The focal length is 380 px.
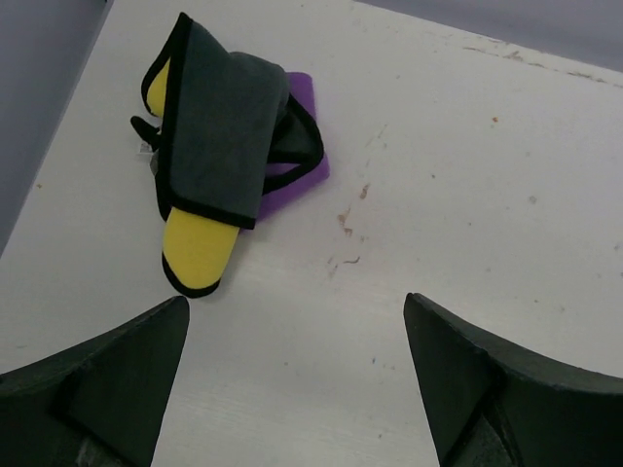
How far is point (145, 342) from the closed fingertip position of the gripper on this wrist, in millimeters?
58

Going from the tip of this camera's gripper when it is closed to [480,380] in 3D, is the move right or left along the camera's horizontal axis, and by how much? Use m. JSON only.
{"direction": "right", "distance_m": 0.044}

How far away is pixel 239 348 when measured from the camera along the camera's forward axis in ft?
1.110

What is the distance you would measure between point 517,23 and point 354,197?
0.255 meters

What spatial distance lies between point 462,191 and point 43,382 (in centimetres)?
35.8

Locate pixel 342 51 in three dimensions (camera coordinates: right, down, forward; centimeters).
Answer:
(2.5, -19.1, 38.8)

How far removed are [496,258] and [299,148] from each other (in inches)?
8.25

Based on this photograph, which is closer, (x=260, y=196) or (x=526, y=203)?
(x=260, y=196)

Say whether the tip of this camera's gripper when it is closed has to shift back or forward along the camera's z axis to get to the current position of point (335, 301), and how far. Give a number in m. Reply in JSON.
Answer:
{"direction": "forward", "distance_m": 0.198}

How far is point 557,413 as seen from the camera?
0.057 metres

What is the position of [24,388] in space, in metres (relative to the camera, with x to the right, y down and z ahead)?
(-0.051, 0.027, 0.066)

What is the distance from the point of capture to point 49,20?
1.230 ft

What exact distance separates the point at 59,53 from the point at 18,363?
30.9cm

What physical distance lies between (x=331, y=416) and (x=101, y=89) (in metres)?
0.386

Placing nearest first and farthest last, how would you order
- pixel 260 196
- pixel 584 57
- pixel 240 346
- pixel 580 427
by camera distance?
pixel 580 427
pixel 260 196
pixel 240 346
pixel 584 57

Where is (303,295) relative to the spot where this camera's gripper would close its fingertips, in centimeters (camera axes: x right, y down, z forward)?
(-0.5, 2.9, 19.9)

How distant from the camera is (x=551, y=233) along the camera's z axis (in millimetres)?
358

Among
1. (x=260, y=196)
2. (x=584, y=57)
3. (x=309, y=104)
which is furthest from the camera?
(x=584, y=57)

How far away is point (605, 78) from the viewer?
0.386 meters

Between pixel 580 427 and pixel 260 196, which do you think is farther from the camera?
pixel 260 196

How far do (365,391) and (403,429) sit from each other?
4.6 cm

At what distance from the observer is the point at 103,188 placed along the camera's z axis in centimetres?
36.1

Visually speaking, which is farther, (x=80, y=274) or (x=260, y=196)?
(x=80, y=274)

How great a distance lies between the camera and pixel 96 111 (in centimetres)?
37.5

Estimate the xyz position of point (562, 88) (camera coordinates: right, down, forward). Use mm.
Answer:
(250, -152, 384)

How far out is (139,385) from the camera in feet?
0.344

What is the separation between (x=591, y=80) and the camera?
0.386 meters
